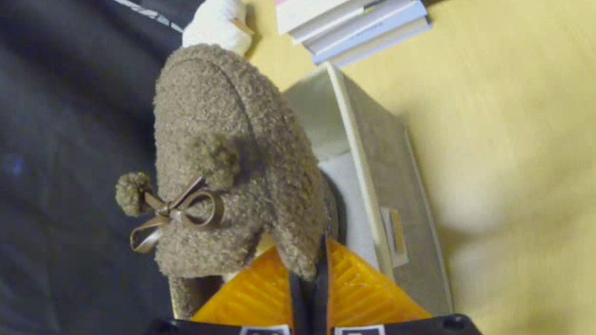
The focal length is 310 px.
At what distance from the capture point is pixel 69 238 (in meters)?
0.516

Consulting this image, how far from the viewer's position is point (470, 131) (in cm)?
28.6

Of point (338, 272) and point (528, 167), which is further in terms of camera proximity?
point (528, 167)

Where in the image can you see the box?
(384, 172)

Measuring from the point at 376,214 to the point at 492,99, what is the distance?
229 millimetres

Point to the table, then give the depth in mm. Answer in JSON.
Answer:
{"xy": [579, 134], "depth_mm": 213}

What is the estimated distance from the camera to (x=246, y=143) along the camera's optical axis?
4.86 inches

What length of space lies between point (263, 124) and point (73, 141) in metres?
0.644

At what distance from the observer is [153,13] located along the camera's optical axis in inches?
28.24

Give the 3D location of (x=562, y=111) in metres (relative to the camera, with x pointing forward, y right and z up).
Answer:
(0.226, 0.267, 0.054)

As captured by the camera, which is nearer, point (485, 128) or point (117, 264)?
point (485, 128)

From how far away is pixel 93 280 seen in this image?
0.531m

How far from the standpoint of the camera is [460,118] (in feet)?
0.965

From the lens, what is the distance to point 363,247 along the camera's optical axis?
1.048ft

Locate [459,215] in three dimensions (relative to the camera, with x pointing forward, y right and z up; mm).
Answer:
(281, 160, -60)

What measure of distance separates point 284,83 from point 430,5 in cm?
25.5

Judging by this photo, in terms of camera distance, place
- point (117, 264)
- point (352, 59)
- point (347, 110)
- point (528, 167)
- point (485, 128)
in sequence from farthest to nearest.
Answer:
point (117, 264) → point (352, 59) → point (485, 128) → point (528, 167) → point (347, 110)

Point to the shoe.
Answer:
(228, 152)

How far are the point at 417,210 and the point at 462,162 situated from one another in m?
0.093

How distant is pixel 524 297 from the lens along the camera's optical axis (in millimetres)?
221
